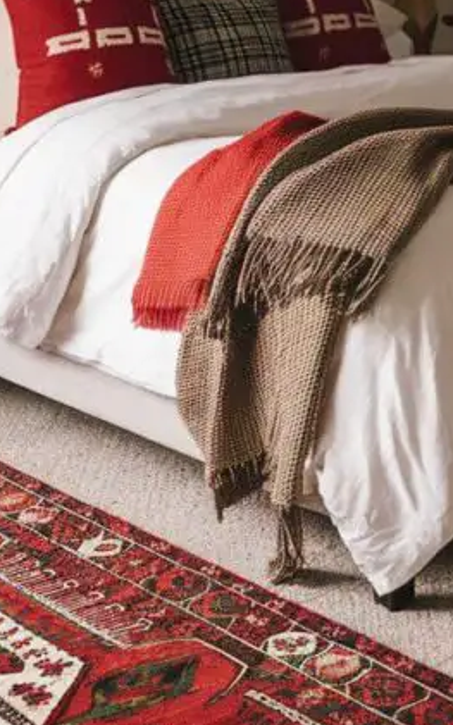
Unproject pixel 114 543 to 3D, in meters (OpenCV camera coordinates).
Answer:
(-0.21, 0.34, 2.98)

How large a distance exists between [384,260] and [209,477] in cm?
53

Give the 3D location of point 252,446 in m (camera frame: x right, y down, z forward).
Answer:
(0.05, 0.15, 2.81)

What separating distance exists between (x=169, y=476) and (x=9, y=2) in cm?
127

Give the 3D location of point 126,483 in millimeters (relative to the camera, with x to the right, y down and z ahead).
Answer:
(-209, 250, 3283)

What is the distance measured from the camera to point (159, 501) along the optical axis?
3191 millimetres

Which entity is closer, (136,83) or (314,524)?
(314,524)

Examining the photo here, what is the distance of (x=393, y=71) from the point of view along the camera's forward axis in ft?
12.7

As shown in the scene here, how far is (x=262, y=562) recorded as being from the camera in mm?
2939

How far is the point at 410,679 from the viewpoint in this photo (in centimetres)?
251

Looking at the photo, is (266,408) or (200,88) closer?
(266,408)

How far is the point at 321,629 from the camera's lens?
267cm

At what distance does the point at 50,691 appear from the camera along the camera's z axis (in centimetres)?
246

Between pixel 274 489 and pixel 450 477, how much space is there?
313 mm

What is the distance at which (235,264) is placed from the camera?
9.10 feet

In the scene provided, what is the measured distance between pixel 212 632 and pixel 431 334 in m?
0.62

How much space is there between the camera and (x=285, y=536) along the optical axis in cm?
283

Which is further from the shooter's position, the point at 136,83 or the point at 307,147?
the point at 136,83

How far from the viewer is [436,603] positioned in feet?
9.13

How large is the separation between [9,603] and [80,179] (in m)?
0.91

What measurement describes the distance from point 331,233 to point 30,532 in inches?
33.8
